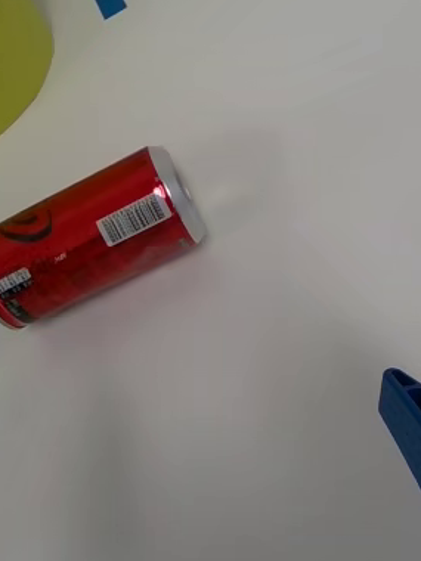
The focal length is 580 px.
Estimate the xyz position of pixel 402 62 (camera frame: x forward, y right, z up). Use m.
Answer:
(0.302, 0.101, 0.115)

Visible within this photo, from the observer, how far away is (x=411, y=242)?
0.260 meters

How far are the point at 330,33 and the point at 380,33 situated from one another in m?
0.028

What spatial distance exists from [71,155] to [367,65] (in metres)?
0.178

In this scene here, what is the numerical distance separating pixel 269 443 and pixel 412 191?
0.130 meters

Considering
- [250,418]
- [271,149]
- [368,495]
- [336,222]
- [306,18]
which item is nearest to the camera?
[368,495]

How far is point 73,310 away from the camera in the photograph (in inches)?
11.71

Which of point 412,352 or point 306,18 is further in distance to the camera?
point 306,18

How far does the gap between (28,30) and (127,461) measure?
283mm

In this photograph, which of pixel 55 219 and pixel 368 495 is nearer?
pixel 368 495

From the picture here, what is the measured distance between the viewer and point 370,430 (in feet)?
0.764

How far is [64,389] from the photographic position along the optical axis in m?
0.280

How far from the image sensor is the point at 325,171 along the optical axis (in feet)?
0.943

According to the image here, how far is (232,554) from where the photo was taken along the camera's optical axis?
22.9 cm

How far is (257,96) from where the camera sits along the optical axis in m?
0.322

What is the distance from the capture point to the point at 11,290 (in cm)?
25.9

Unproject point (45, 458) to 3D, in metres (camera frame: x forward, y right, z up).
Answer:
(0.268, -0.076, -0.081)

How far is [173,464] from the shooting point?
0.250 meters

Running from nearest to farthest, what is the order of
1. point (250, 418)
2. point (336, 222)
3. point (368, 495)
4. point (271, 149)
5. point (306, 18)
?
point (368, 495) < point (250, 418) < point (336, 222) < point (271, 149) < point (306, 18)

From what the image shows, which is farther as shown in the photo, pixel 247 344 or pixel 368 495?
pixel 247 344

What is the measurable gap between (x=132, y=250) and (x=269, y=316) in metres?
0.068

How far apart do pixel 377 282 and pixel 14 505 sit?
188 mm

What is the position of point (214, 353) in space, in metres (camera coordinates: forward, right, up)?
(0.265, 0.002, -0.032)
